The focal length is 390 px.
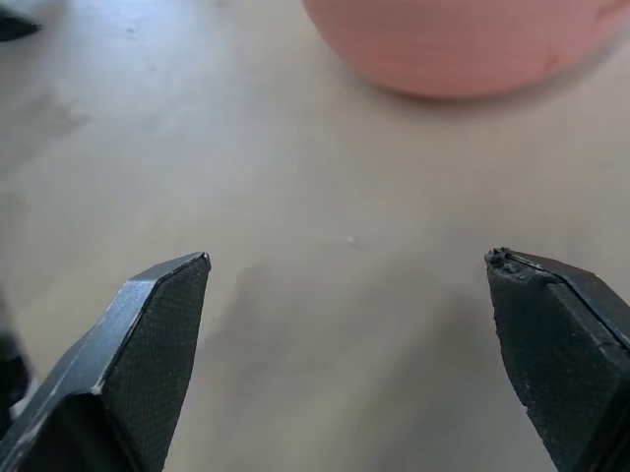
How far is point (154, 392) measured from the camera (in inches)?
2.68

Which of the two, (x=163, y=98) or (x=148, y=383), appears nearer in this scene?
(x=148, y=383)

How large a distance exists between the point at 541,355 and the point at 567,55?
0.10 m

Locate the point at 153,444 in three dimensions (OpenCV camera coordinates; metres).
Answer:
(-0.027, 0.037, 0.067)

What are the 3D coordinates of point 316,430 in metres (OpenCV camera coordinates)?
(0.002, 0.047, 0.094)

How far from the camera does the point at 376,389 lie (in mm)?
95

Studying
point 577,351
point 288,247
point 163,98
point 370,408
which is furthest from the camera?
point 163,98

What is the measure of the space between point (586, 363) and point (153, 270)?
0.08m

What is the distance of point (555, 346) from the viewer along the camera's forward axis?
0.228 feet

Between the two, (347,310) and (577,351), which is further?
(347,310)

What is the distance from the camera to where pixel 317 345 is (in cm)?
10.8

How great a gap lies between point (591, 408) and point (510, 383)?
0.02m

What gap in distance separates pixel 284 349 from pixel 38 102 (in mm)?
201

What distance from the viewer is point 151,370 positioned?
6.8cm

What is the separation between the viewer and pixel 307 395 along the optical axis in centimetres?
9.9

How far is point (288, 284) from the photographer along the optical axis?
0.12 meters

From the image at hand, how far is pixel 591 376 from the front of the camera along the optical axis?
0.06 m

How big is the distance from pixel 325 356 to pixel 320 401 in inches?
0.47

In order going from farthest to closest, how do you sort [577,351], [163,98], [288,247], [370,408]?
[163,98] → [288,247] → [370,408] → [577,351]

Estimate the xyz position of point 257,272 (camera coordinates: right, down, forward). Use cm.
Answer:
(-1.7, 1.2, 12.6)

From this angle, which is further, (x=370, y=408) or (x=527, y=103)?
(x=527, y=103)

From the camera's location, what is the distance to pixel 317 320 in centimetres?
11.2

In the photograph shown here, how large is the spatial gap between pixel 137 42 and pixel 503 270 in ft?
0.75
